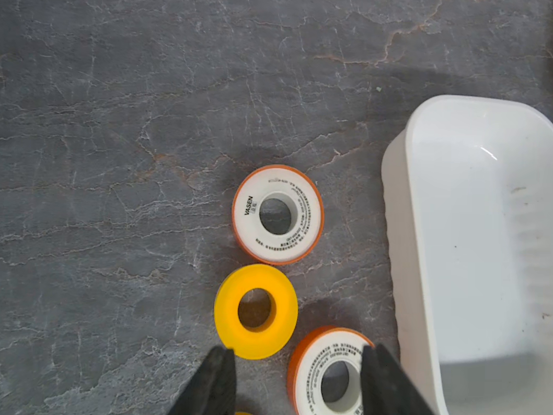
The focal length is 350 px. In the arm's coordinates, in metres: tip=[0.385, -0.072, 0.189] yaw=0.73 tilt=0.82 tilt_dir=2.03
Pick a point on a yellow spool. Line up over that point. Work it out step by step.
Yellow spool: pixel (255, 311)
Going straight down, the gripper lands at: (235, 314)
Gap right in the picture ≈ 0.018 m
Gap up in the picture ≈ 0.000 m
Picture right, in the arm's axes = (cos(yaw), sin(yaw)) = (cos(0.73), sin(0.73)) = (0.745, 0.667)
Picture up, in the arm's axes = (-sin(yaw), cos(yaw)) = (-0.667, 0.745)
Move = gap right × picture right + gap up × picture up = 0.018 × (0.745, 0.667) + 0.000 × (-0.667, 0.745) = (0.013, 0.012) m
Target = tip + move = (0.385, -0.072) + (0.013, 0.012) = (0.398, -0.060) m
Length of the move = √(0.013² + 0.012²) = 0.018 m
Lined up already (within 0.02 m)? 0.018 < 0.02, so yes
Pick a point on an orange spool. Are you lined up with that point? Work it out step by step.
Orange spool: pixel (332, 388)
Going straight down, the gripper lands at: (235, 314)
Gap right in the picture ≈ 0.079 m
Gap up in the picture ≈ -0.053 m
Picture right, in the arm's axes = (cos(yaw), sin(yaw)) = (cos(0.73), sin(0.73)) = (0.745, 0.667)
Picture up, in the arm's axes = (-sin(yaw), cos(yaw)) = (-0.667, 0.745)
Move = gap right × picture right + gap up × picture up = 0.079 × (0.745, 0.667) + (-0.053) × (-0.667, 0.745) = (0.094, 0.013) m
Target = tip + move = (0.385, -0.072) + (0.094, 0.013) = (0.479, -0.059) m
Length of the move = √(0.094² + 0.013²) = 0.095 m
Lined up (within 0.02 m)? 0.095 ≥ 0.02, so no
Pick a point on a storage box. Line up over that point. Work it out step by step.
Storage box: pixel (504, 252)
Going straight down, the gripper lands at: (235, 314)
Gap right in the picture ≈ 0.253 m
Gap up in the picture ≈ 0.042 m
Picture right, in the arm's axes = (cos(yaw), sin(yaw)) = (cos(0.73), sin(0.73)) = (0.745, 0.667)
Picture up, in the arm's axes = (-sin(yaw), cos(yaw)) = (-0.667, 0.745)
Move = gap right × picture right + gap up × picture up = 0.253 × (0.745, 0.667) + 0.042 × (-0.667, 0.745) = (0.160, 0.200) m
Target = tip + move = (0.385, -0.072) + (0.160, 0.200) = (0.545, 0.128) m
Length of the move = √(0.160² + 0.200²) = 0.256 m
Lined up already (within 0.02 m)? 0.256 ≥ 0.02, so no
